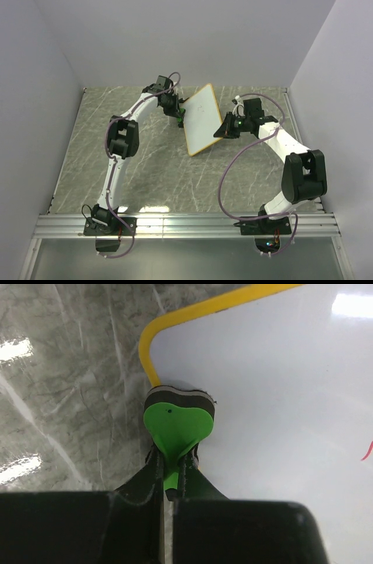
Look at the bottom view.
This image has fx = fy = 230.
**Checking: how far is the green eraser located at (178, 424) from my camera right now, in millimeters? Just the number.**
120

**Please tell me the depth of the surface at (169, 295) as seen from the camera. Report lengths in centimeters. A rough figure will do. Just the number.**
14

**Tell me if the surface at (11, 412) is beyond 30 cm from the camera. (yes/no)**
No.

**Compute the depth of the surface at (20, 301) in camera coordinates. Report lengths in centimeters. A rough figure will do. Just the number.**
11

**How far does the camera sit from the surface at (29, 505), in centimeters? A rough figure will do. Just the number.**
3

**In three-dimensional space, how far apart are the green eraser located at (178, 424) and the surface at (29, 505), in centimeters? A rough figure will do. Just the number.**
9

